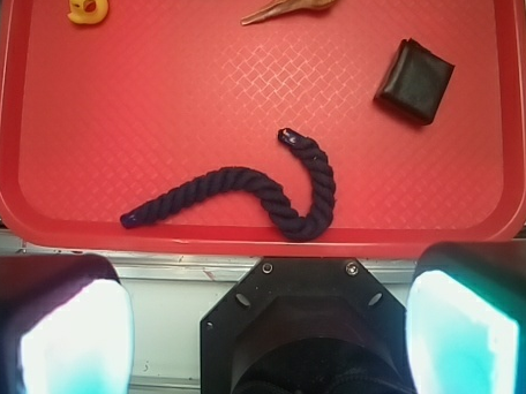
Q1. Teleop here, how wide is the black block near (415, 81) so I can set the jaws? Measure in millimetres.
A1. 44 mm.

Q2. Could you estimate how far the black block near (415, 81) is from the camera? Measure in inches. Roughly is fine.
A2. 11 in.

